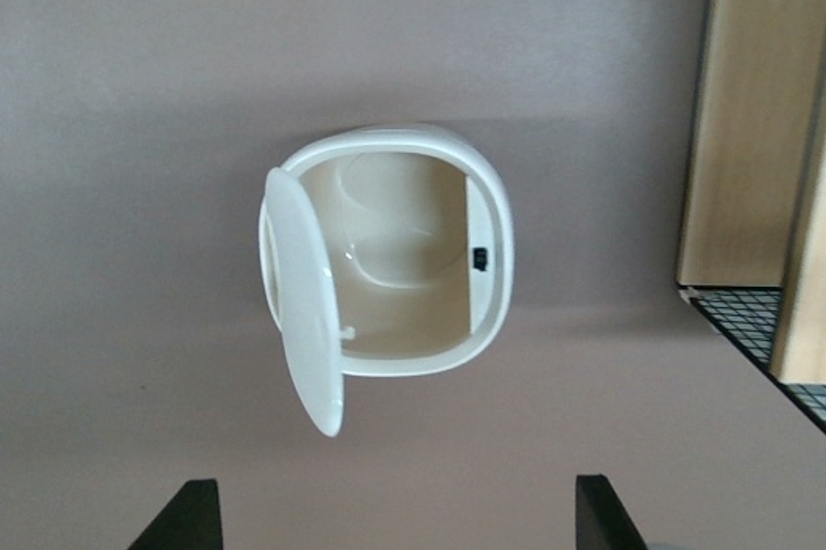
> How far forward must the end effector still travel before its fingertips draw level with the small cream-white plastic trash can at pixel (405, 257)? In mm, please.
296 millimeters.
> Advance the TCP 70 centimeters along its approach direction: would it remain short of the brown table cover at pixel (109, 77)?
Nope.
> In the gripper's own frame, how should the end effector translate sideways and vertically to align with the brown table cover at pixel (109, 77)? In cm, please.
22.5 centimeters to the left and 15.0 centimeters up.
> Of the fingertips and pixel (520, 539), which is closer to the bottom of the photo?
Pixel (520, 539).
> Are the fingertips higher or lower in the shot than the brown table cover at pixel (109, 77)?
Lower.
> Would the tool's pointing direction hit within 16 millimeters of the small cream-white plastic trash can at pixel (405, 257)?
Nope.
